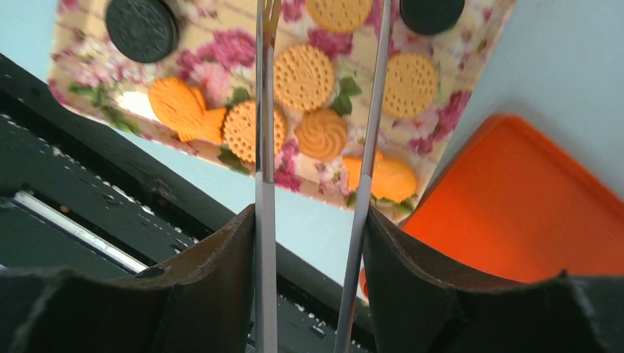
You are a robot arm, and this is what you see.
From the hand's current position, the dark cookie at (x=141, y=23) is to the left.
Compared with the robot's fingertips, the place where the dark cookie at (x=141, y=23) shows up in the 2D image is higher.
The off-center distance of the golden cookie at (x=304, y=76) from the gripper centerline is 0.6 cm to the left.
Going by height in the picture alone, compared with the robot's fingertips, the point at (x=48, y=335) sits lower.
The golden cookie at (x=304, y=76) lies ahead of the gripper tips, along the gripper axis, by 12.3 cm.
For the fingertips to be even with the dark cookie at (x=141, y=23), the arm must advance 13.4 cm.
